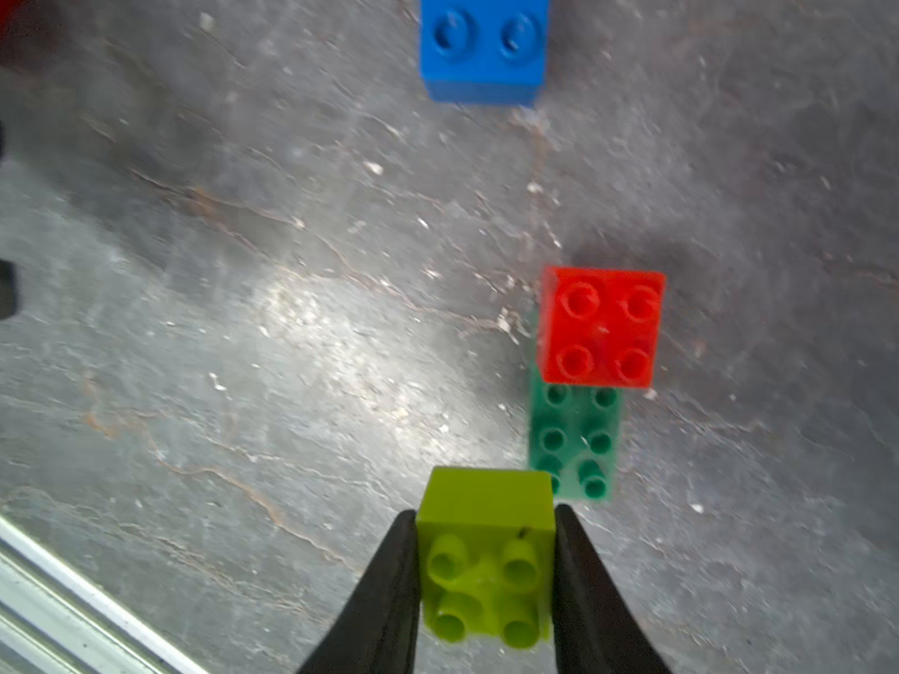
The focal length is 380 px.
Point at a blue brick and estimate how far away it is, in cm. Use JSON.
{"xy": [484, 38], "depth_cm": 9.3}
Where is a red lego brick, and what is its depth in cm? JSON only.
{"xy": [600, 310], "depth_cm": 10.4}
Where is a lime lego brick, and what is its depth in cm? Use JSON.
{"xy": [487, 529], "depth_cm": 8.3}
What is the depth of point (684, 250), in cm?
14.0
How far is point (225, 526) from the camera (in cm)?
16.6
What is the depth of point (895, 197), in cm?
13.4
